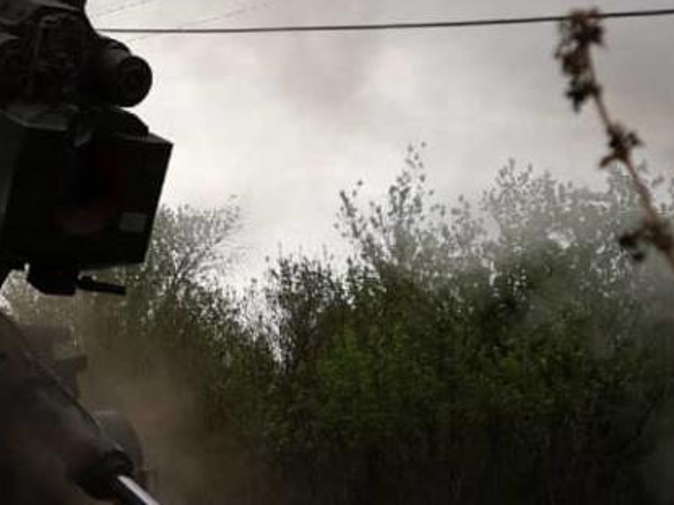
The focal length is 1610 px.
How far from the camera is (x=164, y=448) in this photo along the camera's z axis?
2400 centimetres

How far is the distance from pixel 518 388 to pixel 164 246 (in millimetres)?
8154

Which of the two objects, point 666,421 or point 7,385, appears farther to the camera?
point 666,421

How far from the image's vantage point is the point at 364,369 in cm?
2259

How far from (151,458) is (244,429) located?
2977 mm

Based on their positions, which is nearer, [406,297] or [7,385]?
[7,385]

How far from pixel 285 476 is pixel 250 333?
9.80ft

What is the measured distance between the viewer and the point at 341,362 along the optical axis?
23066 mm

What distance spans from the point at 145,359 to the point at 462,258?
519 cm

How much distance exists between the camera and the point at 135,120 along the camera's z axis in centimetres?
614

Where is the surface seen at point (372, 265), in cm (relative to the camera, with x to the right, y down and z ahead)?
(53, 21, 2522)

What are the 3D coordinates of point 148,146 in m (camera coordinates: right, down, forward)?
(-0.71, -0.40, 6.12)

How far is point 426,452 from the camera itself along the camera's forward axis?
73.6ft

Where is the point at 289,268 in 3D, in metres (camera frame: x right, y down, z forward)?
(-0.77, 0.26, 26.36)

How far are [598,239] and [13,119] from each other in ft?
56.6

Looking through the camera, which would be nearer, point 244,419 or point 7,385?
point 7,385

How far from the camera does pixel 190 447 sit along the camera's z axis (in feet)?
79.9

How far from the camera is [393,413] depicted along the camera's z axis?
2229cm

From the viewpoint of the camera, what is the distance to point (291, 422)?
23695mm

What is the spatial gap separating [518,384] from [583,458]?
130 cm

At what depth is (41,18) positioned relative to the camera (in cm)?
595
